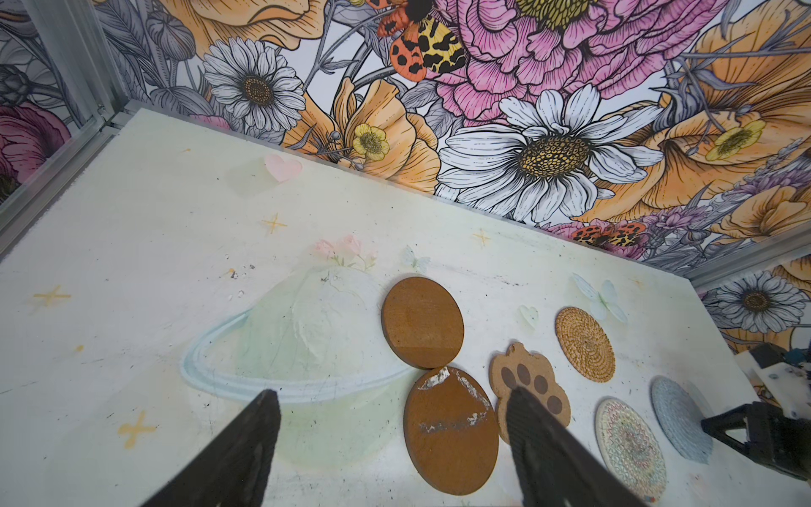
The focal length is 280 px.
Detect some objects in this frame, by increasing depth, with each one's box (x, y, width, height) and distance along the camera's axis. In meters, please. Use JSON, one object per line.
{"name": "round brown wooden coaster", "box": [404, 366, 94, 129], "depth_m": 0.301}
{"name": "round brown wooden coaster", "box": [381, 277, 83, 92], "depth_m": 0.353}
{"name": "round speckled coaster", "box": [595, 398, 72, 104], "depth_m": 0.372}
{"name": "brown paw-shaped coaster", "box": [490, 342, 81, 102], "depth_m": 0.378}
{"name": "round speckled coaster", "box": [650, 376, 63, 88], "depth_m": 0.433}
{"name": "round woven tan coaster", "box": [555, 307, 60, 75], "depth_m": 0.439}

